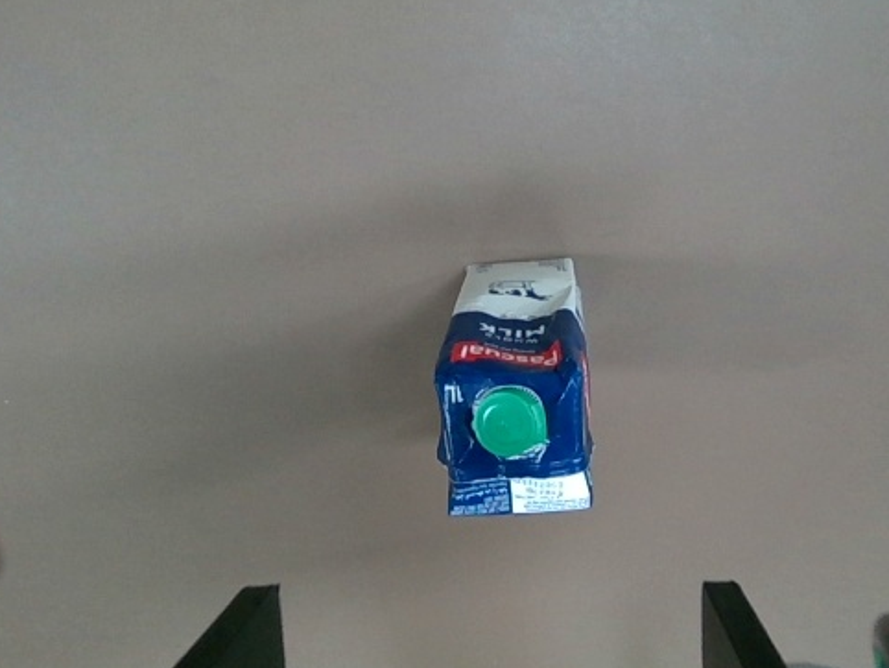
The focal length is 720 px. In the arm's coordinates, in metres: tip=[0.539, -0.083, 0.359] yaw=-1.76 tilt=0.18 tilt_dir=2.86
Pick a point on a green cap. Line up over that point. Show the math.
Green cap: pixel (508, 416)
Where the gripper would land: (522, 310)
Offset right in the picture ≈ -0.004 m
Offset up in the picture ≈ -0.023 m
Picture right, in the arm's axes = (cos(yaw), sin(yaw)) = (cos(-1.76), sin(-1.76)) = (-0.188, -0.982)
Picture up, in the arm's axes = (-sin(yaw), cos(yaw)) = (0.982, -0.188)
Move = offset right · picture right + offset up · picture up = -0.004 · (-0.188, -0.982) + (-0.023) · (0.982, -0.188) = (-0.022, 0.008) m
Target = tip + move = (0.539, -0.083) + (-0.022, 0.008) = (0.517, -0.075) m
Distance to move = √((-0.022)² + 0.008²) = 0.023 m
Lined up before moving (within 0.02 m)? 0.023 ≥ 0.02, so no
